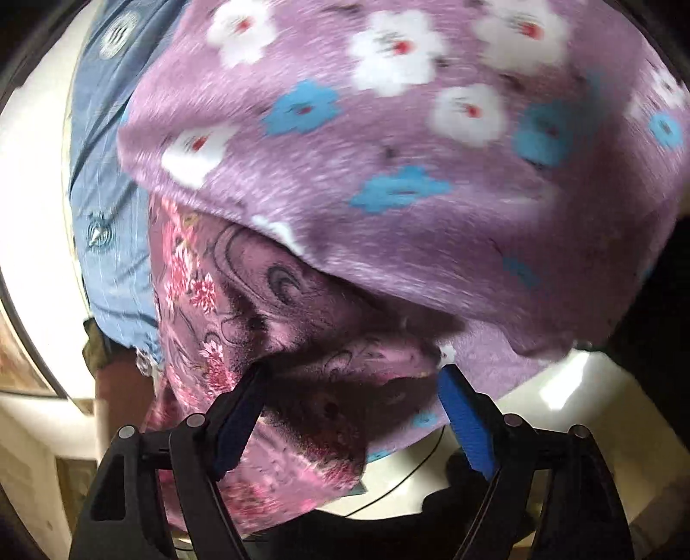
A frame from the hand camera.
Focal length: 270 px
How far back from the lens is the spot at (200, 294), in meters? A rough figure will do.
It's roughly 0.11 meters from the lens.
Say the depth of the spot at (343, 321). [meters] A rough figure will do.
It's roughly 0.10 meters from the lens.
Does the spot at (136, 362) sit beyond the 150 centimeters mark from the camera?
no
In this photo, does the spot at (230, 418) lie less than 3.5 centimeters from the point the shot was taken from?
no
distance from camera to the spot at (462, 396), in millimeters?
Estimated at 88 millimeters.
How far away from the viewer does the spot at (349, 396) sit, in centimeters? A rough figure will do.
Depth: 12 centimeters.
